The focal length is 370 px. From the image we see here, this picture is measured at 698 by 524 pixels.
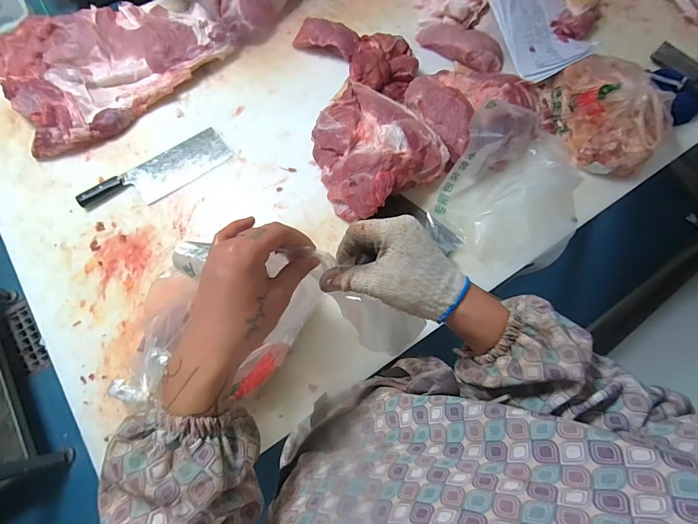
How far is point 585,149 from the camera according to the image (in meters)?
0.854

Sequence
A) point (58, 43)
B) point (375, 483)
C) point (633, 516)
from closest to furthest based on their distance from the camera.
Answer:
point (633, 516) < point (375, 483) < point (58, 43)

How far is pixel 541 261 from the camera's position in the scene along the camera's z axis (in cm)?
85.5

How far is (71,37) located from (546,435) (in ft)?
4.255

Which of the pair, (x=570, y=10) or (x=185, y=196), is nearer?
(x=185, y=196)

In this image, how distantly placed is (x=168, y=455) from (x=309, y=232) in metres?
0.602

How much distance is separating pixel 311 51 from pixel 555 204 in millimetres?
739

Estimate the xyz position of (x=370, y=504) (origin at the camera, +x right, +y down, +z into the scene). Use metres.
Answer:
(0.016, 0.177, 0.271)

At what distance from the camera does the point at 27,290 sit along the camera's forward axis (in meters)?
0.799

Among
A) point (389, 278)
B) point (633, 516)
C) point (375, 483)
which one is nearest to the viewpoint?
point (633, 516)

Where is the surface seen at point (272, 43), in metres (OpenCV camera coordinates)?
(-0.210, -0.597, 1.011)

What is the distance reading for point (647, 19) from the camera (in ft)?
3.684

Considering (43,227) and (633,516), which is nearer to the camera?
(633,516)

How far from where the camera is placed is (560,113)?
2.993ft

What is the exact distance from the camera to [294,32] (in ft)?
3.365

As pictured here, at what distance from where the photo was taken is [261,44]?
1011 mm

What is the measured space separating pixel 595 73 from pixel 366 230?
925mm

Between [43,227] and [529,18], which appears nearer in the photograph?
[43,227]

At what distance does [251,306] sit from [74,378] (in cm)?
65.2

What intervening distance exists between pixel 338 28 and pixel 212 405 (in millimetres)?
1000

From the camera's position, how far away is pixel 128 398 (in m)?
0.498

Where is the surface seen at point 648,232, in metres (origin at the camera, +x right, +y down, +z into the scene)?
(1.224, -0.119, 1.514)

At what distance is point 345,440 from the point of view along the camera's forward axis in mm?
389
